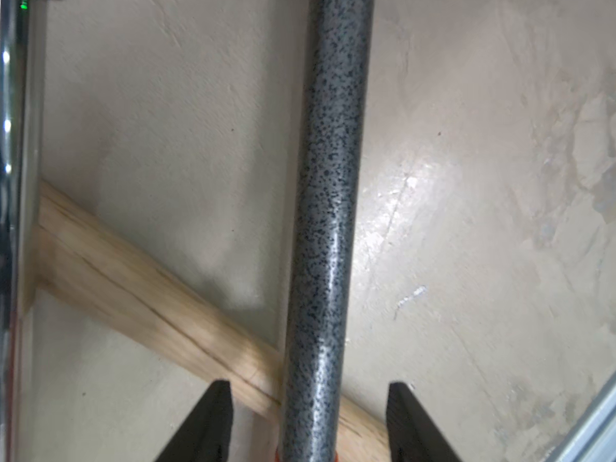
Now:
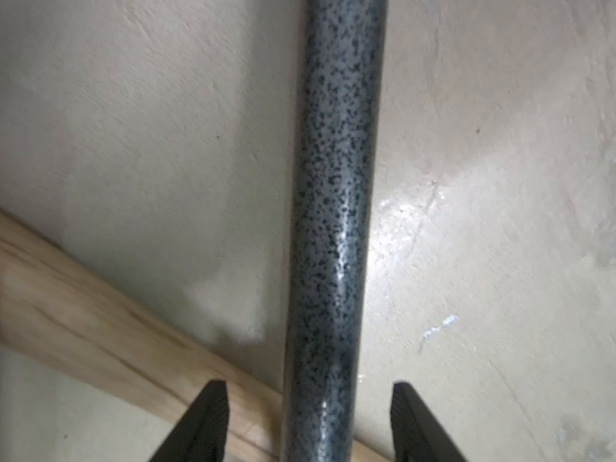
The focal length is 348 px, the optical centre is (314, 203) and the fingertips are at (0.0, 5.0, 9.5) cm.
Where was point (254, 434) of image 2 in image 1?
[258, 379]
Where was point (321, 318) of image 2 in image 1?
[317, 297]
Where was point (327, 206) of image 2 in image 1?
[327, 177]
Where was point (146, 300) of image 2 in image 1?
[166, 265]
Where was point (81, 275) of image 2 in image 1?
[116, 238]
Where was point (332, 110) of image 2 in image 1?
[332, 104]
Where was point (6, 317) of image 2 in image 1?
[60, 267]
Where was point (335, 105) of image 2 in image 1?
[334, 100]
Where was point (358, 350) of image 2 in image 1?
[346, 320]
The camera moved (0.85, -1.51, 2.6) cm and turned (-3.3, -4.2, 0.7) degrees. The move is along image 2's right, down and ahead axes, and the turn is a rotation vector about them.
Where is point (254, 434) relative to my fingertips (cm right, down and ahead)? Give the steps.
Same point in image 1: (258, 379)
Lens distortion: small
Without the rotation = (258, 379) rotated by (3.3, 4.2, -0.7) degrees = (287, 354)
Parallax in y = 354 - 434 = -80 px
Pixels from centre = 354 - 203 = 151 px
Depth = (focal length * move down - pixels from centre * move ahead) / parallax = (348 * (-1.51) - 151 * 2.6) / (-80) = (-525.48 - 392.6) / (-80) = -918.08 / (-80) = 11.5 cm
Right of the camera: about -2.0 cm
Down from the camera: about 7.2 cm
Offset = (right, down, depth) - fingertips = (-2.0, 7.2, 11.5) - (0.0, 5.0, 9.5) = (-2.0, 2.2, 2.0) cm
Would the fingertips close on that exact spot? no
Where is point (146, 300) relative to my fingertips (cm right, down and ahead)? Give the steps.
Same point in image 1: (166, 265)
Lens distortion: small
Without the rotation = (166, 265) rotated by (3.3, 4.2, -0.7) degrees = (197, 245)
Parallax in y = 245 - 300 = -55 px
Pixels from centre = 245 - 203 = 42 px
Depth = (focal length * move down - pixels from centre * move ahead) / parallax = (348 * (-1.51) - 42 * 2.6) / (-55) = (-525.48 - 109.2) / (-55) = -634.68 / (-55) = 11.5 cm
Right of the camera: about -5.5 cm
Down from the camera: about 3.0 cm
Offset = (right, down, depth) - fingertips = (-5.5, 3.0, 11.5) - (0.0, 5.0, 9.5) = (-5.5, -2.0, 2.0) cm
Would the fingertips close on that exact spot? no
